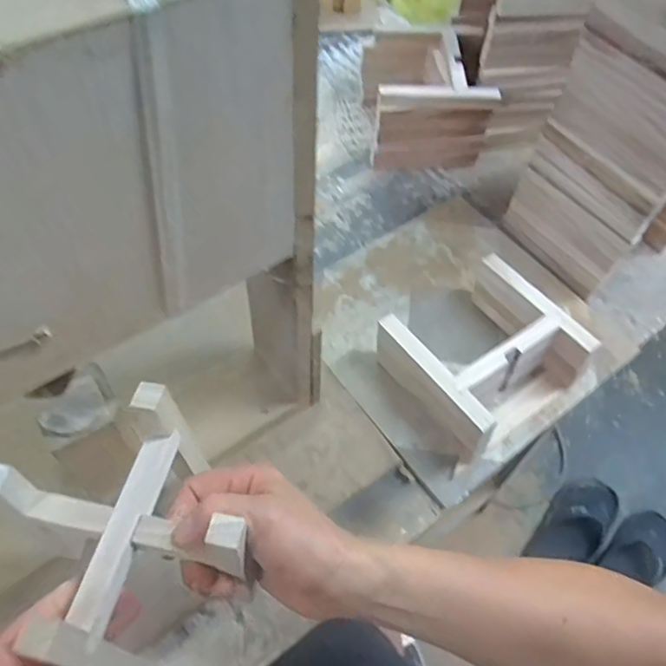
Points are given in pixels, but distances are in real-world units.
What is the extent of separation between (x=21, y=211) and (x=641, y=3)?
524 millimetres

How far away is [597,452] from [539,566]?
3.353 ft

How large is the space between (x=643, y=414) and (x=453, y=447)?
0.975 m

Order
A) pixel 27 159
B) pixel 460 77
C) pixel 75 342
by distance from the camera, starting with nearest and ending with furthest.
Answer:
pixel 27 159 < pixel 75 342 < pixel 460 77

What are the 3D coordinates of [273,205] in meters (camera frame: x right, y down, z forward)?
(-0.035, -0.075, 0.339)

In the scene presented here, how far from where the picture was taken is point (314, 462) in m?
0.563

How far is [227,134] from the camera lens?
0.918 ft

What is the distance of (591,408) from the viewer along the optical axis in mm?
1352

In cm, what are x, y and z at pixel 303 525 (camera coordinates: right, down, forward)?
(-1.8, 11.9, 35.4)

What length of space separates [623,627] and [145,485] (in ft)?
1.033

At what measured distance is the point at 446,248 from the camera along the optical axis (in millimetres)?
731

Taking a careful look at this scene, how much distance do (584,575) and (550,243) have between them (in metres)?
0.430

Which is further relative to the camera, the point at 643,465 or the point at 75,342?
the point at 643,465

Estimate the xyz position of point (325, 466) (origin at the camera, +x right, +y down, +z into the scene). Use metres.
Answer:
(-0.007, 0.130, 0.563)

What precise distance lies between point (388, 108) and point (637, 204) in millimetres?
317

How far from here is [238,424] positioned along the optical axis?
1.821 feet

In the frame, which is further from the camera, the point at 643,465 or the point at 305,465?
the point at 643,465

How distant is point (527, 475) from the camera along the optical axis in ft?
4.144

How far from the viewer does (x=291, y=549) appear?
34.7 centimetres

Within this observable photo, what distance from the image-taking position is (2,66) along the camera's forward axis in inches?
7.78

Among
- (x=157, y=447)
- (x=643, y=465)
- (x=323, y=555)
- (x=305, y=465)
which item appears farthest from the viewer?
(x=643, y=465)

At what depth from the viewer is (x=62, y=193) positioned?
0.247 metres

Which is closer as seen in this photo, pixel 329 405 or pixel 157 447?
pixel 157 447
